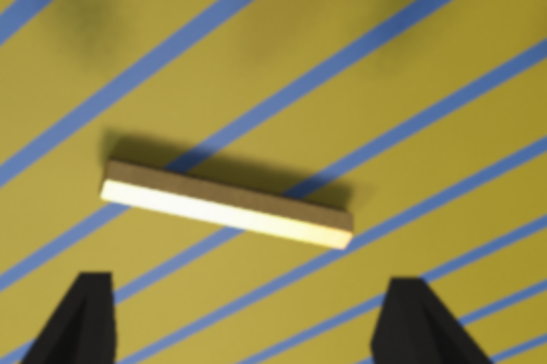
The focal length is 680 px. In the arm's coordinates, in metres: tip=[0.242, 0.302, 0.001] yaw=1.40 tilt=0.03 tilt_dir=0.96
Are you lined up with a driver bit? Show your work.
Driver bit: pixel (224, 202)
Going straight down, the gripper lands at: (233, 168)
Gap right in the picture ≈ -0.002 m
Gap up in the picture ≈ -0.003 m
Picture right, in the arm's axes = (cos(yaw), sin(yaw)) = (cos(1.40), sin(1.40)) = (0.170, 0.985)
Picture up, in the arm's axes = (-sin(yaw), cos(yaw)) = (-0.985, 0.170)
Move = gap right · picture right + gap up · picture up = -0.002 · (0.170, 0.985) + (-0.003) · (-0.985, 0.170) = (0.003, -0.002) m
Target = tip + move = (0.242, 0.302) + (0.003, -0.002) = (0.245, 0.300) m
Distance to move = √(0.003² + (-0.002)²) = 0.004 m
Lined up (within 0.02 m)? 0.004 < 0.02, so yes
